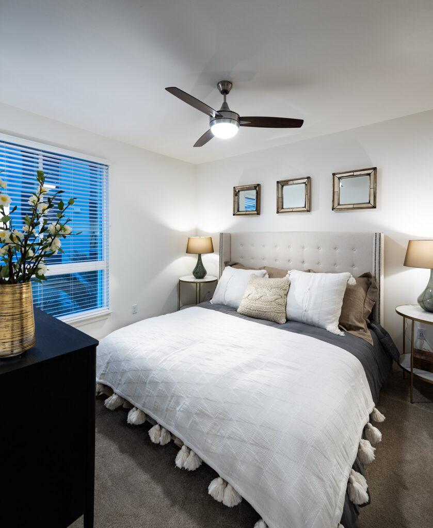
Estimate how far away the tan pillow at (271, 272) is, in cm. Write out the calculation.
Endpoints: (258, 269), (287, 273)
True size ≈ 34.0 cm
Size in the image = √((287 − 258)² + (273 − 269)²) = 29 px
Focal length ≈ 270 px
Depth = focal length × true size / size in the image = 270 × 34.0 / 29 = 316.6 cm
